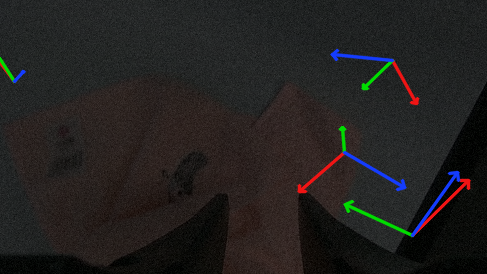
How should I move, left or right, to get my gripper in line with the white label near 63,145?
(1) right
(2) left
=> (2) left
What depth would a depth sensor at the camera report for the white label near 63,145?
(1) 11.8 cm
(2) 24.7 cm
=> (2) 24.7 cm
